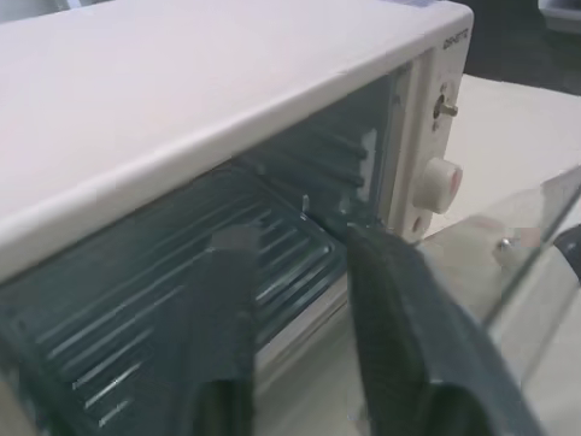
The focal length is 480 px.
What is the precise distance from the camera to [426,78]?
25.3 centimetres

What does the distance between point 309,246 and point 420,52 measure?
150 mm

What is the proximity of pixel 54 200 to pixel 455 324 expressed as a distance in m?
0.096

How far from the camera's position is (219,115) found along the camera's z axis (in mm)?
149

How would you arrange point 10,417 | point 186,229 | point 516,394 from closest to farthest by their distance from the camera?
point 516,394
point 10,417
point 186,229

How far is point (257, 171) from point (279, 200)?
35 millimetres

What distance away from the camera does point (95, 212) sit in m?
0.119

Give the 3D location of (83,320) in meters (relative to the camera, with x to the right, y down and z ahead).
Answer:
(-0.124, 0.062, 0.280)

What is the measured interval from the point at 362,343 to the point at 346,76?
5.04 inches

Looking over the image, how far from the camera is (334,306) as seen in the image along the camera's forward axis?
29.3 centimetres

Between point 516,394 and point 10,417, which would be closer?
point 516,394

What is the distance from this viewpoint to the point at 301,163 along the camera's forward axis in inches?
14.10

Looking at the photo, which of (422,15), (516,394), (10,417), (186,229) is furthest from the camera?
(186,229)

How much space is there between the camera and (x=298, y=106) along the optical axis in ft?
0.539

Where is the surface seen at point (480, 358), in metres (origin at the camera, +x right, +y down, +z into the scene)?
(0.025, 0.019, 0.064)

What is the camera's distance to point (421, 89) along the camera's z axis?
0.257m

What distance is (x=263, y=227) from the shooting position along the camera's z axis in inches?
13.60

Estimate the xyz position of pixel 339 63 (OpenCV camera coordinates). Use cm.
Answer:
(1.9, -6.1, 18.6)

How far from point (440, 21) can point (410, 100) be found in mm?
42

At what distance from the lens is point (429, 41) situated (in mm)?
233

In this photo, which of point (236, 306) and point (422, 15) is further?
point (422, 15)

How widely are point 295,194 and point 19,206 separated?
265 mm

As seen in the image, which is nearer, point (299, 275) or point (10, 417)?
point (10, 417)
